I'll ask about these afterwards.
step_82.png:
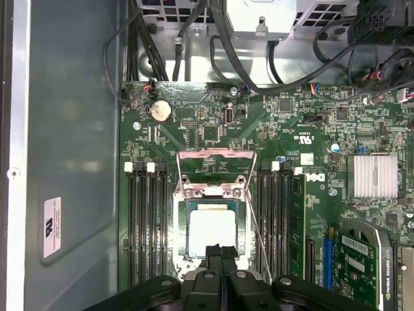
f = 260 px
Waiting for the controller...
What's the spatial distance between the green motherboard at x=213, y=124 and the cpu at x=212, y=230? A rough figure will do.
4 inches
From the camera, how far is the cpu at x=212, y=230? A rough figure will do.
10 inches
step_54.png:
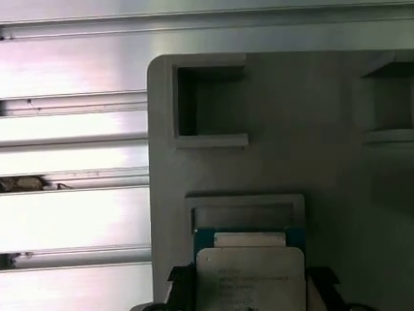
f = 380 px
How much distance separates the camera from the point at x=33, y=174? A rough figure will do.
8 inches
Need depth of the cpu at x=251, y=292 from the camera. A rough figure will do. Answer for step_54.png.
6 inches
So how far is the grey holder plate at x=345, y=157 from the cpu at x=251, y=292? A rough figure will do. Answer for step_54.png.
3 inches
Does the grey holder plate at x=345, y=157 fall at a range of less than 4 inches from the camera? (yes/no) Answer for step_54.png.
no
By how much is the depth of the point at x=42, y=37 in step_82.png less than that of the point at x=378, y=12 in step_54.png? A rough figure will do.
3 inches
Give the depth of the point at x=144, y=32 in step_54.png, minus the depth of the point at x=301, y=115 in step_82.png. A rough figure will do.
-2 inches
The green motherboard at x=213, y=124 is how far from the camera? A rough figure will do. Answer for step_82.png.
10 inches
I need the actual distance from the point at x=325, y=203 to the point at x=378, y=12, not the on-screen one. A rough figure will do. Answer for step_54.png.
4 inches
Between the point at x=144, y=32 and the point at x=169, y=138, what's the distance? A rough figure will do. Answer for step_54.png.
3 inches
